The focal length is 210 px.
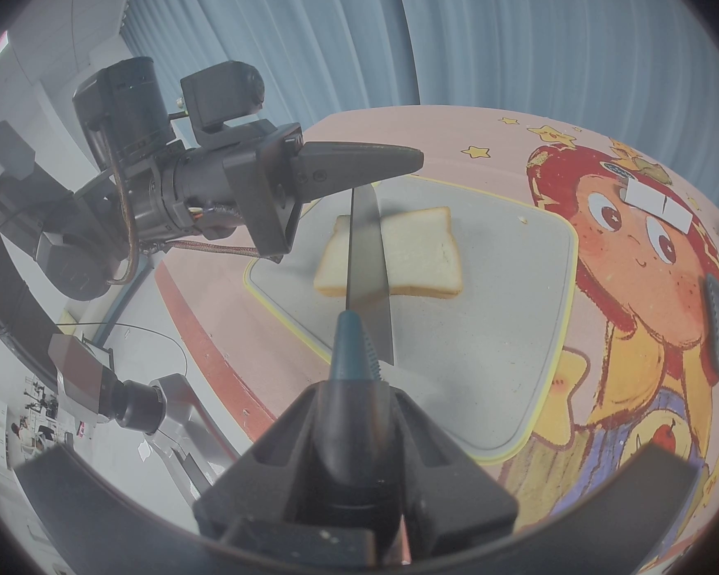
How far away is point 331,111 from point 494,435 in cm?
140.0

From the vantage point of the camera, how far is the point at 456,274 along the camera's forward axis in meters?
0.13

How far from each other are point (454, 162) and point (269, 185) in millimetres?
231

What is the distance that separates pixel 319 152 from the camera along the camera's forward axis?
9.8 cm

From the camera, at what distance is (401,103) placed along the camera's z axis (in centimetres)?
72.9

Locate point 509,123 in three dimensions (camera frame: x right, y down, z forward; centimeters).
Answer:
(25.1, -27.2, 25.1)

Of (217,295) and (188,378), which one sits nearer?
(188,378)

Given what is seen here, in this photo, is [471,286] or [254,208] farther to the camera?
[471,286]

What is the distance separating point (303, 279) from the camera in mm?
174

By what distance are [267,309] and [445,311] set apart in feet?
0.45

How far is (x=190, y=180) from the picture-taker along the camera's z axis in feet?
0.28

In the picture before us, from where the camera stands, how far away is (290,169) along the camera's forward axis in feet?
0.33

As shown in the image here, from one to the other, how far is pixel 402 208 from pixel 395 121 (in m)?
0.28

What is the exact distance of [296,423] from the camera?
0.07 metres

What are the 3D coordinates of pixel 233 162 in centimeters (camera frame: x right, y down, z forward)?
(-4.6, -4.5, 6.3)

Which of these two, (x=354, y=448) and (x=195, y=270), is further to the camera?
(x=195, y=270)

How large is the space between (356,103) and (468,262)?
45.43 inches

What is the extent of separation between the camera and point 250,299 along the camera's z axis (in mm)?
181

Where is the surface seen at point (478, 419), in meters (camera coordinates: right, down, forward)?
(0.061, 0.070, 0.093)

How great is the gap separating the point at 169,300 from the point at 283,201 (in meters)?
0.26

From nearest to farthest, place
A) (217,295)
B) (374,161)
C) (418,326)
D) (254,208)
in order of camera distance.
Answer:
1. (254,208)
2. (374,161)
3. (418,326)
4. (217,295)

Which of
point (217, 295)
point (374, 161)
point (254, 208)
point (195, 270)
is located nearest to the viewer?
point (254, 208)

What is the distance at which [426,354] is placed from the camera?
0.12m
